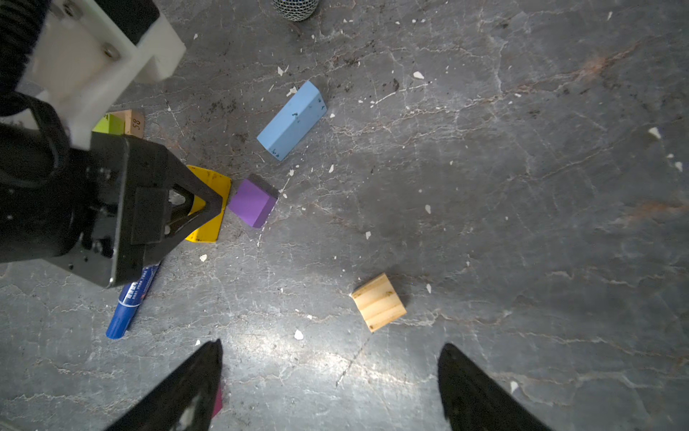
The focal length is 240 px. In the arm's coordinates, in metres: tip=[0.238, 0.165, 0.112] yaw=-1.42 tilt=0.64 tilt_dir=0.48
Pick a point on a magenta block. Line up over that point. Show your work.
Magenta block: at (252, 204)
Going straight down, the gripper lands at: (355, 304)
Error right in the picture: about -0.087 m
Error up in the picture: about 0.074 m
Picture right, in the arm's axes = (cos(yaw), sin(yaw)) = (cos(-1.42), sin(-1.42)) = (0.150, -0.989)
Picture up, in the arm's axes = (-sin(yaw), cos(yaw)) = (0.989, 0.150)
Move = error right * picture right + error up * picture up = -0.087 * (0.150, -0.989) + 0.074 * (0.989, 0.150) = (0.060, 0.097) m
Goal = tip + move = (0.238, 0.165) + (0.060, 0.097) = (0.298, 0.262) m
Distance to move = sqrt(0.060^2 + 0.097^2) = 0.114 m
Lined up before the move (within 0.02 m)? 0.114 >= 0.02, so no
